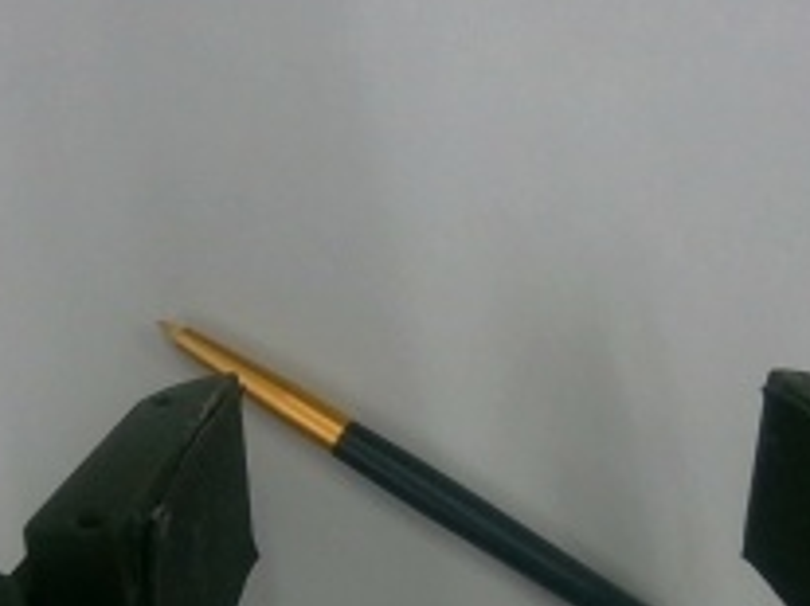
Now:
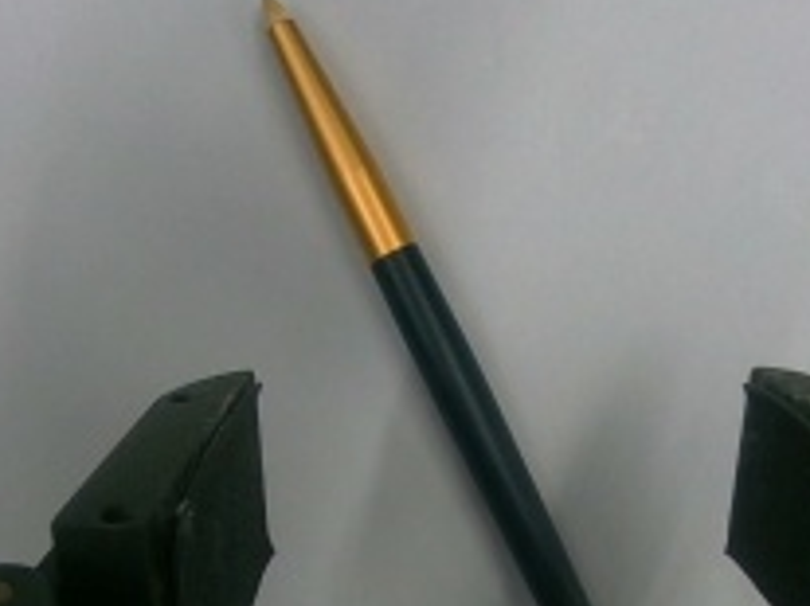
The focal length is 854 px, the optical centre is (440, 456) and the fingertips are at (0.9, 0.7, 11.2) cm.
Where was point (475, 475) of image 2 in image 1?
[470, 540]
